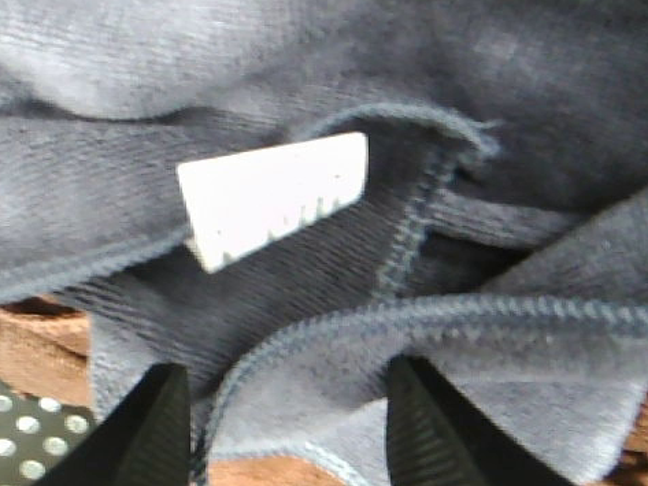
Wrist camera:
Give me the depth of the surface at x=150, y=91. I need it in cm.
11.6 centimeters
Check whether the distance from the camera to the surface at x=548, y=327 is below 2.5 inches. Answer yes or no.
no
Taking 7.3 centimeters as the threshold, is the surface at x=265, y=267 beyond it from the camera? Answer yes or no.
yes
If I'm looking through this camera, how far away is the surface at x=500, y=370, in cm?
11.8 centimeters
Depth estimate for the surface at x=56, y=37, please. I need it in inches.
4.4 inches
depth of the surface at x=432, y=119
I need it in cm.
11.3 centimeters
